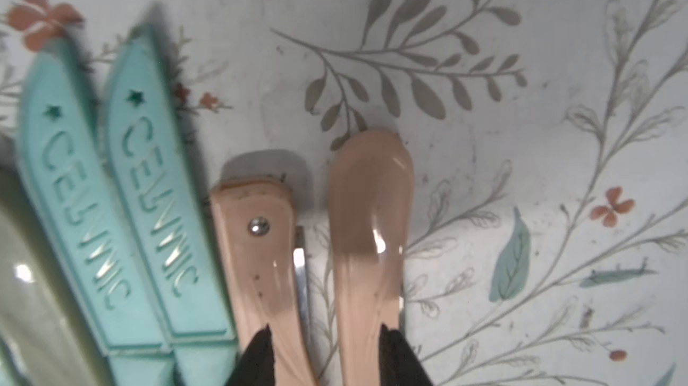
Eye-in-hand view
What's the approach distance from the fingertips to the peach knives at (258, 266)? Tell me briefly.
Around 1.2 centimeters to go.

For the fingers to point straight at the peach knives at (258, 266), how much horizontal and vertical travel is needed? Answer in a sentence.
Shift it 2.1 centimeters left and 1.6 centimeters up.

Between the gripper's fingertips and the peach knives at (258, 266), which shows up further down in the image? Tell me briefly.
In the image, the gripper's fingertips appear further down.

